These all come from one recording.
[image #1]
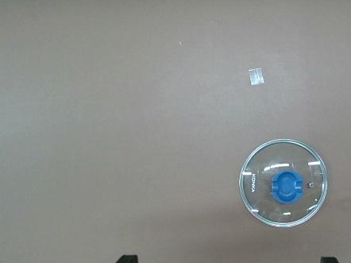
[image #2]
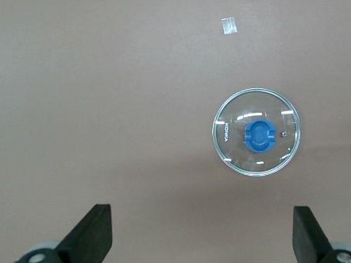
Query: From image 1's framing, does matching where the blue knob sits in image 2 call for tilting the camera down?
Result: yes
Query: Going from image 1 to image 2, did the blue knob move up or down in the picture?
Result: up
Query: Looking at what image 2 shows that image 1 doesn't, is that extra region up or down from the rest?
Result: down
